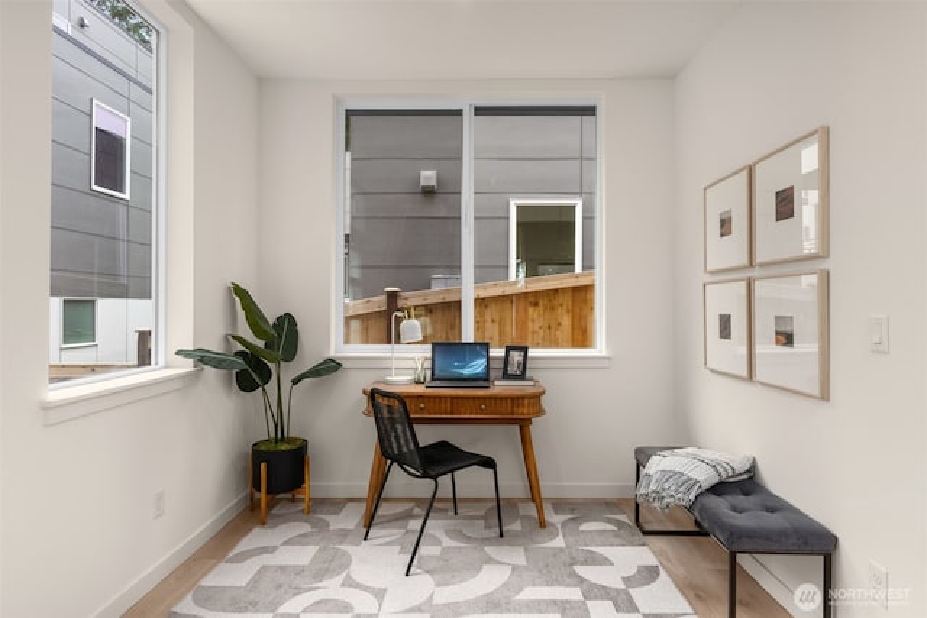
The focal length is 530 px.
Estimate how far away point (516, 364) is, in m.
3.209
